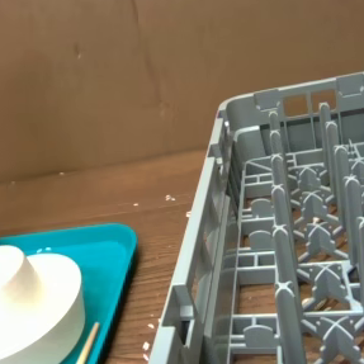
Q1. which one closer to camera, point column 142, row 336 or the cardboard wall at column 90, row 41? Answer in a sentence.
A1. The nearer one is point column 142, row 336.

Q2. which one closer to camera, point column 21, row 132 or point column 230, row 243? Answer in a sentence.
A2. The nearer one is point column 230, row 243.

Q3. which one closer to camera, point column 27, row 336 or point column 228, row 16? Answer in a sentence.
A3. The nearer one is point column 27, row 336.

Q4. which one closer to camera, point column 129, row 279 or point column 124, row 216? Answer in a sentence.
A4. The nearer one is point column 129, row 279.

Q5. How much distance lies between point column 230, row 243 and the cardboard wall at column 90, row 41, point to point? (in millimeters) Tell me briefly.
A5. About 388 millimeters, straight-line.

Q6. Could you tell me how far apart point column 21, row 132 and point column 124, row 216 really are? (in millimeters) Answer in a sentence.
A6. It's about 287 millimeters.

